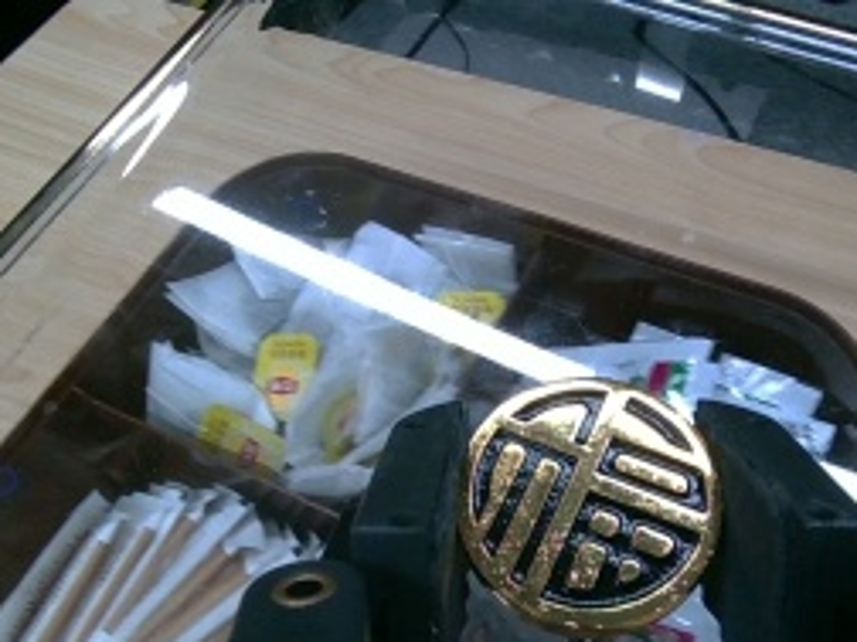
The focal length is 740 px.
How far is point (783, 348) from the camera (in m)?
0.254
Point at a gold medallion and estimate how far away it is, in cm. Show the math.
Pixel: (593, 490)
Edges: (575, 635), (607, 382)
Span in the image = √((607 - 575)² + (635 - 382)²) = 255 px
Physical span ≈ 3.1 cm
Depth = focal length × physical span / span in the image = 740 × 3.1 / 255 = 9.0 cm
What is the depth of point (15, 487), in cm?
24.6
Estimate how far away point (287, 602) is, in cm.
6.6
